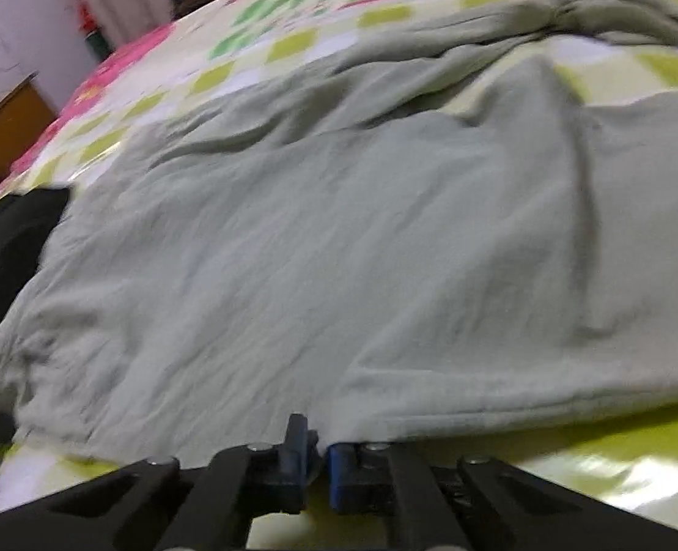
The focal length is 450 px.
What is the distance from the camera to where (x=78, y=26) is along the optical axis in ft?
6.505

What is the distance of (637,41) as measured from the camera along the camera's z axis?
21.2 centimetres

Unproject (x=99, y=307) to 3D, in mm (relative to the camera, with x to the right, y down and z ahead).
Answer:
(-111, 13, 192)

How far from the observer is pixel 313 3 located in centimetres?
51.3

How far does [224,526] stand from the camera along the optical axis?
59mm

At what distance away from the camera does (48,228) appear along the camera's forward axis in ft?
1.143

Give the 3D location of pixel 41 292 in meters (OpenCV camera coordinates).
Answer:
(-0.156, 0.006, 0.205)

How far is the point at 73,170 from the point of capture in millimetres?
423

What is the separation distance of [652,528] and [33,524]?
9.7 centimetres

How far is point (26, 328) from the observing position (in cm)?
19.2

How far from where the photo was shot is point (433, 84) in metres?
0.212

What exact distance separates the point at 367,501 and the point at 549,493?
3.8 cm

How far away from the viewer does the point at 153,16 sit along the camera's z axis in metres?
1.942

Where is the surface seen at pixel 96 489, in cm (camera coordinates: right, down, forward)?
(-4.4, 3.8, 6.8)
